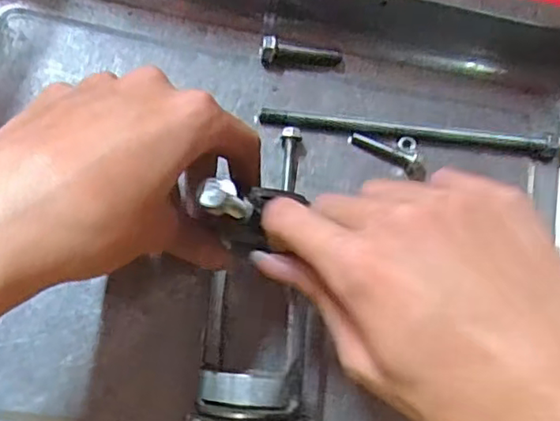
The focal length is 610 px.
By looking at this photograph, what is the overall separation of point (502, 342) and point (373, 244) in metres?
0.051

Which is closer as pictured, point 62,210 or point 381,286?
point 62,210

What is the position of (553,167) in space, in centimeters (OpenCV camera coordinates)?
(15.5, -2.5, 35.4)

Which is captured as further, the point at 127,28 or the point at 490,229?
the point at 127,28

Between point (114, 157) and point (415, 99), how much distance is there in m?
0.206

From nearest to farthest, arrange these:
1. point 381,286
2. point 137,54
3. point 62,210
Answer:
point 62,210 → point 381,286 → point 137,54

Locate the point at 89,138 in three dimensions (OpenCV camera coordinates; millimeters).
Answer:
(-63, -24, 200)

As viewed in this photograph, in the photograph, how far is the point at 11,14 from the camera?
0.318 metres

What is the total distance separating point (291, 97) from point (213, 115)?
4.52 inches

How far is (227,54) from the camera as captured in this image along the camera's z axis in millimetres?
337

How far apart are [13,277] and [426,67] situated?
260 millimetres

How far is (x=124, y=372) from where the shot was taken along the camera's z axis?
29.7cm

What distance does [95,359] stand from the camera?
0.295m

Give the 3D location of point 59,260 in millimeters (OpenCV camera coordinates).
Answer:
(-68, 15, 184)

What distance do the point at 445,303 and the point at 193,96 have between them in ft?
0.379

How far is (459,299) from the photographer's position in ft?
0.658

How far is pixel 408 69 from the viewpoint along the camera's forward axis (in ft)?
1.158

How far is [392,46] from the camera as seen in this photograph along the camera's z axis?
34.9cm

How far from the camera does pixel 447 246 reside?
0.679ft

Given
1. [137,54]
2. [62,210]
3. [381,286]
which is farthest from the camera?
[137,54]

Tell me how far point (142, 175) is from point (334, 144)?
15.6 cm

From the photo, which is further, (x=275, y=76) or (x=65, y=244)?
(x=275, y=76)

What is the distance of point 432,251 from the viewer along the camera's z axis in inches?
8.13
